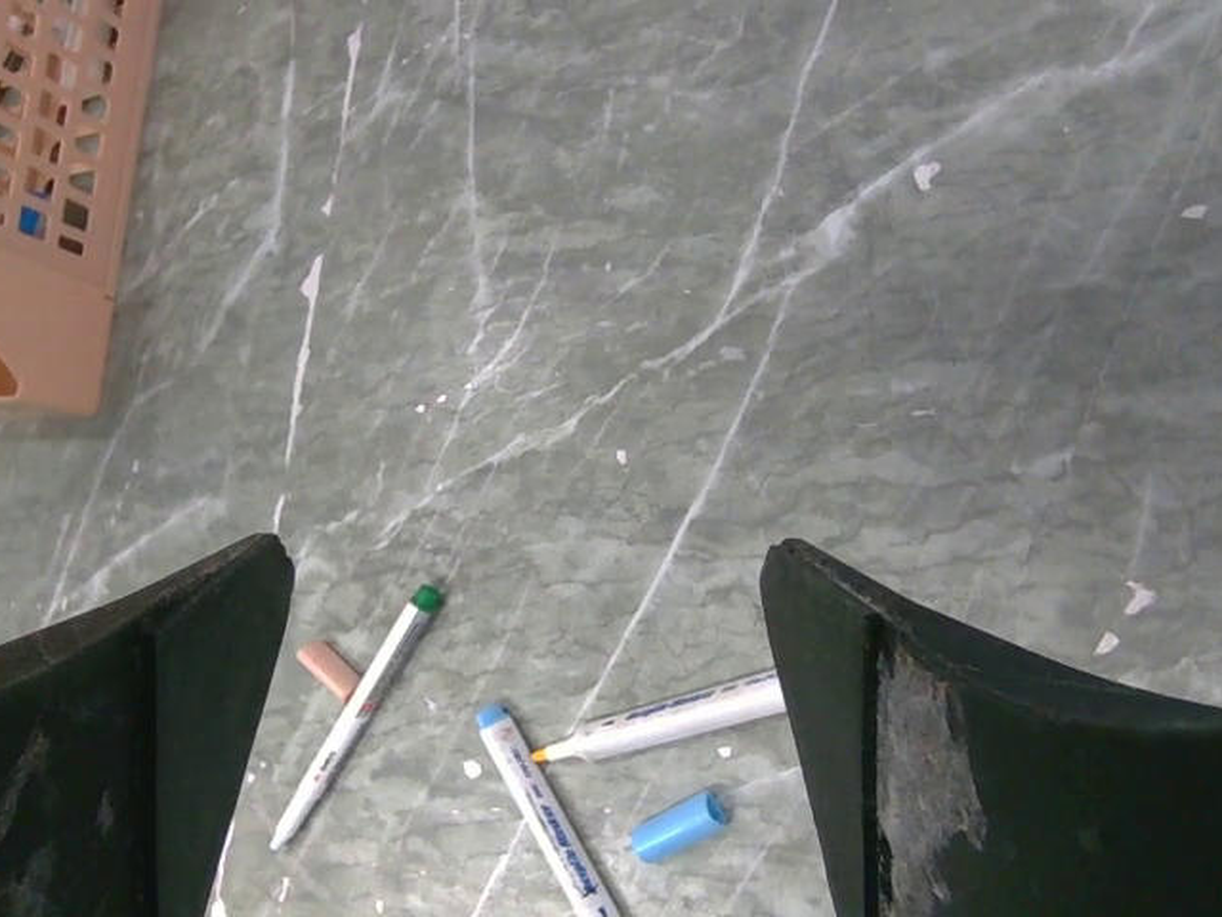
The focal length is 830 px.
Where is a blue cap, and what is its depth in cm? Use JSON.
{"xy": [694, 820], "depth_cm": 26.8}
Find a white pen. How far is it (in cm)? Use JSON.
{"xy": [413, 619], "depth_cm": 32.5}
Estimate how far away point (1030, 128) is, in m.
0.266
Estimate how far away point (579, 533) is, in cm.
31.1
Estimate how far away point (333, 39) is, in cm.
40.9
